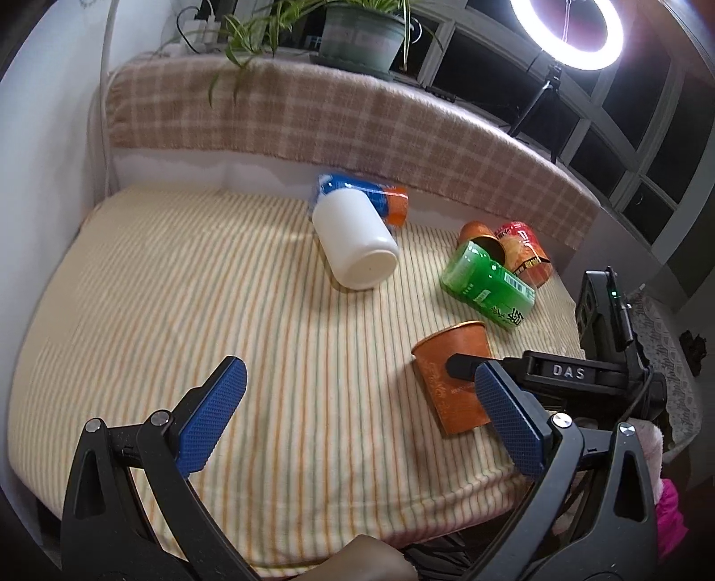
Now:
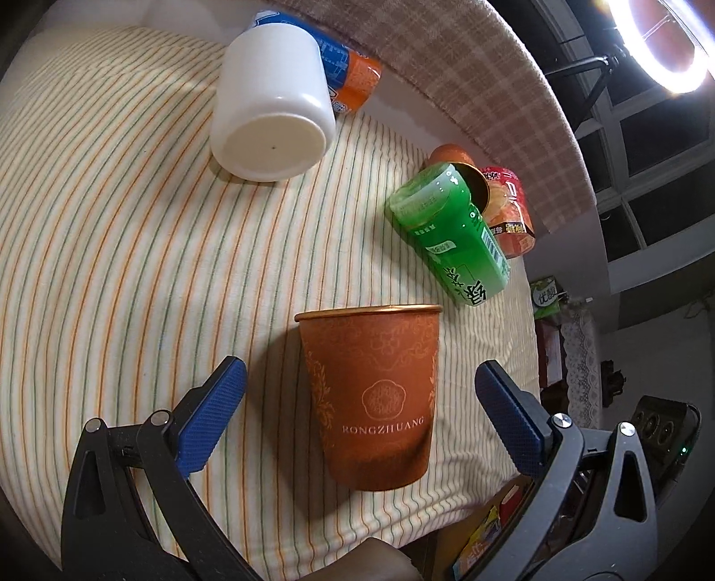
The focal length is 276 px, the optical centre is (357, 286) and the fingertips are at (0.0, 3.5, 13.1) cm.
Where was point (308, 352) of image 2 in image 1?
[424, 362]
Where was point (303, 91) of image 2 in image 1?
[376, 236]
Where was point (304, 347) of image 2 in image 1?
[420, 362]
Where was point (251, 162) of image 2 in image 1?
[359, 279]
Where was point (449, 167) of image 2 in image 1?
[469, 243]
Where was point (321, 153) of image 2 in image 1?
[395, 265]
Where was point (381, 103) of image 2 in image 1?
[414, 210]
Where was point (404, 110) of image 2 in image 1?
[431, 209]
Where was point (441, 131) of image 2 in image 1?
[461, 213]
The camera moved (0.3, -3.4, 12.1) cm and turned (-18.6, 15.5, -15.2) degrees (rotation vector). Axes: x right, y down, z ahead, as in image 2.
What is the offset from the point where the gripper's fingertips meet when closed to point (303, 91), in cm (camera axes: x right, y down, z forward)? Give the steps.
Same point in image 1: (376, 236)
Lens distortion: too large to triangulate
Estimated depth ≈ 11.1 cm
Right of the camera ≈ -2.7 cm
Down from the camera ≈ -9.7 cm
Offset = (right, down, depth) − fingertips = (-2.7, -9.7, 11.1) − (0.0, 3.5, 13.1) = (-2.7, -13.2, -2.0) cm
Between the fingers? no
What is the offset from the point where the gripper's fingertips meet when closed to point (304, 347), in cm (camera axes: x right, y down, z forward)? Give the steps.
Same point in image 1: (420, 362)
Lens distortion: small
Corrected for the turn = (420, 362) rotated by (18.6, -15.5, 15.2) degrees = (334, 274)
Shift in y = 274 − 347 = -73 px
Pixels from centre = 274 − 286 = -12 px
Depth = (focal length × move down − pixels from centre × move ahead) ÷ shift = (276 × (-3.4) − (-12) × 12.1) ÷ (-73) = (-938.4 − (-145.2)) ÷ (-73) = -793.2 ÷ (-73) = 10.9 cm
Right of the camera = (x − centre x) × depth ÷ focal length = (304 − 357) × 10.9 ÷ 276 = -2.1 cm
Down from the camera = (y − centre y) × depth ÷ focal length = (347 − 286) × 10.9 ÷ 276 = 2.4 cm
Offset = (right, down, depth) − fingertips = (-2.1, 2.4, 10.9) − (0.0, 3.5, 13.1) = (-2.1, -1.1, -2.2) cm
Between the fingers? maybe
